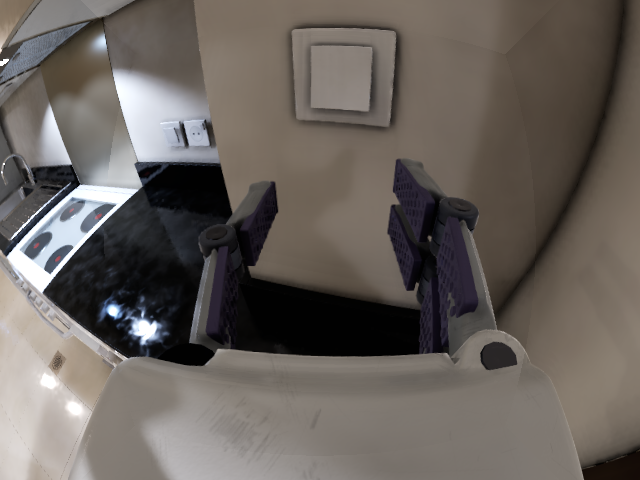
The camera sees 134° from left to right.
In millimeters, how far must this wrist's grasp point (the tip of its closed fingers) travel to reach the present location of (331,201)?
175

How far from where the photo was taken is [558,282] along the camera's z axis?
0.216 metres

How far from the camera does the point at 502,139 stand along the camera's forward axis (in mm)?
201

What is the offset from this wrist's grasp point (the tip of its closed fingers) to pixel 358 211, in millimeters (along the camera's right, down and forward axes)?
(36, -18, 172)

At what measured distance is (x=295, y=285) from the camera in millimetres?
427

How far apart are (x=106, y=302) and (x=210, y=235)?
64.5 centimetres

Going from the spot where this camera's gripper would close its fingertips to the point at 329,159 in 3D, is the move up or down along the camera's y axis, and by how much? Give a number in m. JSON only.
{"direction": "up", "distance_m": 0.067}

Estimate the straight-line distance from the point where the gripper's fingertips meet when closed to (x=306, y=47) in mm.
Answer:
159

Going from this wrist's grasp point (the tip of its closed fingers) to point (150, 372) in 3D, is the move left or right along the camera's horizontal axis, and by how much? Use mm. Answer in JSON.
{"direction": "left", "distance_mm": 35}

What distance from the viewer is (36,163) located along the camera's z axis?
1.090 meters

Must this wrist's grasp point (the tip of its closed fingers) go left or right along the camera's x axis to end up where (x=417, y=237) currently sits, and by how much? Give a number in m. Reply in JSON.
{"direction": "right", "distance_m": 0.031}

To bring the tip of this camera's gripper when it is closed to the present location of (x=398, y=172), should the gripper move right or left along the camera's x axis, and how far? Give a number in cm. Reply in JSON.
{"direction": "right", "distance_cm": 3.1}

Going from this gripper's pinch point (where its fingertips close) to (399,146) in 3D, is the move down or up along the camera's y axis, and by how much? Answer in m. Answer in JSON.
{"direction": "up", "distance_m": 0.074}

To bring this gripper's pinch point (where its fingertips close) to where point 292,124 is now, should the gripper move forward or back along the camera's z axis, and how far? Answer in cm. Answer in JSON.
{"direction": "forward", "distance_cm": 12.2}

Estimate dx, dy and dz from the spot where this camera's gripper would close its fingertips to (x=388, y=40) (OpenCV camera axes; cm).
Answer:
(4.7, -14.2, 4.0)

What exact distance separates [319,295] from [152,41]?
2.643 feet

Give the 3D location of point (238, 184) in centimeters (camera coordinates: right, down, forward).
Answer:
(-9.9, -6.7, 31.9)

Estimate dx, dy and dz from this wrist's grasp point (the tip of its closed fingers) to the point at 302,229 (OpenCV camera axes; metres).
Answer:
(-0.029, 0.000, 0.212)

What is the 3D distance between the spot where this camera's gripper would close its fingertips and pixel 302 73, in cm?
15.2

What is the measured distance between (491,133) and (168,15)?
2.591 ft
